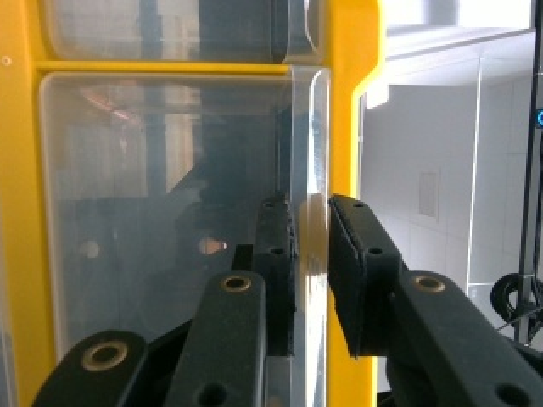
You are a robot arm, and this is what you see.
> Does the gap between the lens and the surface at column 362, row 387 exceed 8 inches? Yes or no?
no
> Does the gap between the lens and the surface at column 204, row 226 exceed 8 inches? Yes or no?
no
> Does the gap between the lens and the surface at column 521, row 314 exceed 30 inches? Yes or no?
yes
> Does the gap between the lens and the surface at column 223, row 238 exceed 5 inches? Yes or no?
no
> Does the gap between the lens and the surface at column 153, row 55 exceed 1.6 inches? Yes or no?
yes
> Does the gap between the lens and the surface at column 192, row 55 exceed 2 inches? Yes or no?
yes
